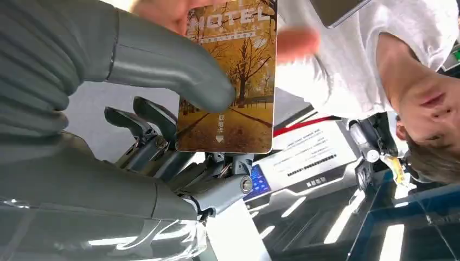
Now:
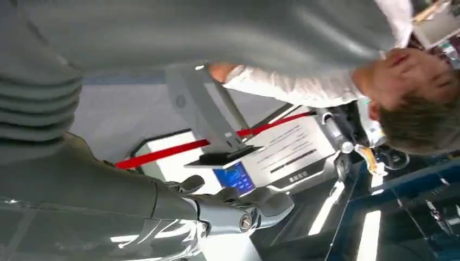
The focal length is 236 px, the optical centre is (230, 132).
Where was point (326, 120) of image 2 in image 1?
[351, 126]
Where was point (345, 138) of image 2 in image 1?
[371, 146]
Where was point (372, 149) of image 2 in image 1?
[400, 159]
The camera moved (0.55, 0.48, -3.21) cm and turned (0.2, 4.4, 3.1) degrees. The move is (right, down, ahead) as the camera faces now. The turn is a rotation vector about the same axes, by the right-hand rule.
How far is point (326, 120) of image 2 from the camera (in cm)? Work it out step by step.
Match in image 1: (351, 126)
Lens distortion: small
Corrected for the turn = (351, 126) rotated by (-0.2, -4.4, -3.1) degrees = (328, 121)
Shift in x = 328 − 326 = 2 px, too small to triangulate
Estimated depth ≈ 177.9 cm
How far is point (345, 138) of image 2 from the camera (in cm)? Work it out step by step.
Match in image 1: (371, 146)
Lens distortion: small
Corrected for the turn = (371, 146) rotated by (-0.2, -4.4, -3.1) degrees = (348, 139)
Shift in x = 348 − 345 = 3 px, too small to triangulate
Estimated depth ≈ 169.2 cm
